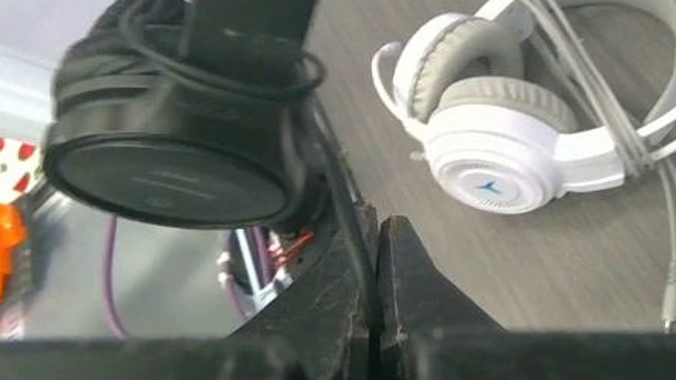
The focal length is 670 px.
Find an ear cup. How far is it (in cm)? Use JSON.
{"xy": [510, 93], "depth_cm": 40.7}
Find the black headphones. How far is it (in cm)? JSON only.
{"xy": [180, 142], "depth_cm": 15.0}
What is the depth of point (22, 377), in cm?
3.3
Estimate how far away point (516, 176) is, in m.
0.41
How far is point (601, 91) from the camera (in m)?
0.41
